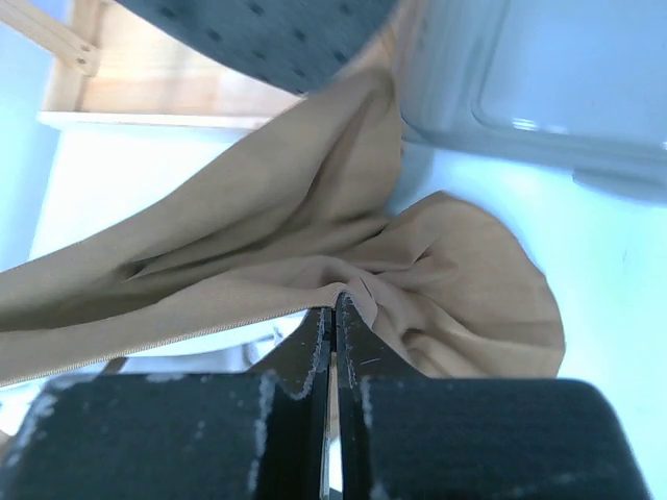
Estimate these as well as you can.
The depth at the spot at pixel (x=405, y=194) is 43.1 cm.
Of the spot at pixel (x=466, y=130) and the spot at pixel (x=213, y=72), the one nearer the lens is the spot at pixel (x=466, y=130).
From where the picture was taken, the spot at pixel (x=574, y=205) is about 36.9 cm away.
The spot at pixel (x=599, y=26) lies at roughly 37.9 cm from the camera.
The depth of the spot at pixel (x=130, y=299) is 29.4 cm.
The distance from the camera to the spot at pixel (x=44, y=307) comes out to 25.2 cm.
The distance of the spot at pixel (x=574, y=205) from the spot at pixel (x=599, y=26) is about 17.3 cm.
